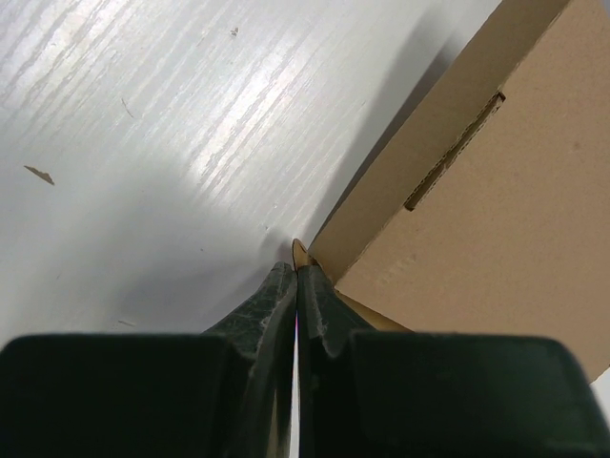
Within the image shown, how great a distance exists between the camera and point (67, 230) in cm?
13.0

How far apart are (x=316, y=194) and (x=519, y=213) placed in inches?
3.34

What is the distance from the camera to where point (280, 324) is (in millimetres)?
87

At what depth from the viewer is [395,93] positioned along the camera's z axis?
0.559 ft

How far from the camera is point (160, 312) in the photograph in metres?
0.149

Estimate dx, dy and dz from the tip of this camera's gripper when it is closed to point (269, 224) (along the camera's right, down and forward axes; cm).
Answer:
(-1.2, -1.9, 1.0)

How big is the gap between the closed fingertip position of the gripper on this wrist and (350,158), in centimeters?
5.7

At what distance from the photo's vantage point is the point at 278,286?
4.46 inches

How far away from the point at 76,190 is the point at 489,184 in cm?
15.1

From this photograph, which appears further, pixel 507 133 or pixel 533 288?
pixel 533 288

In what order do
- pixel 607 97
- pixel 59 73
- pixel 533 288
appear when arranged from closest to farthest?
1. pixel 59 73
2. pixel 607 97
3. pixel 533 288

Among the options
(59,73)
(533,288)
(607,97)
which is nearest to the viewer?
(59,73)

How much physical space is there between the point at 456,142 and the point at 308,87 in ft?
0.209

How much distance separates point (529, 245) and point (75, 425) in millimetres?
178

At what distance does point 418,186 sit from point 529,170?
1.96 inches

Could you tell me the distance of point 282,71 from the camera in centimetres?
14.8

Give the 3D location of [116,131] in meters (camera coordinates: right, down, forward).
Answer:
(-0.065, -0.033, 0.130)

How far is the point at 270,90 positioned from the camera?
0.485ft

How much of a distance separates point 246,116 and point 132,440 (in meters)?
0.132

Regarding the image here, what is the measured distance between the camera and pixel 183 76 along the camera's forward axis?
0.441 feet

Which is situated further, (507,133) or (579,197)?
(579,197)

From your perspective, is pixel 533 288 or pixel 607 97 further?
pixel 533 288

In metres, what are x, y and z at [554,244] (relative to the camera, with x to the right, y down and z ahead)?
(0.113, 0.008, 0.166)

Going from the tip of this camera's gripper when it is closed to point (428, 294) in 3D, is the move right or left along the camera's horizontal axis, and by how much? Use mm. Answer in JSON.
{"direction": "right", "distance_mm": 56}

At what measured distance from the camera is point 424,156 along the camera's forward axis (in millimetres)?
134

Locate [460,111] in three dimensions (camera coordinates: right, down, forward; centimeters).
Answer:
(5.5, -4.0, 12.9)

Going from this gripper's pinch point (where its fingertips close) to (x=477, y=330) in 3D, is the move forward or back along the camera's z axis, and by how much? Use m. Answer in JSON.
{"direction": "forward", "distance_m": 0.027}
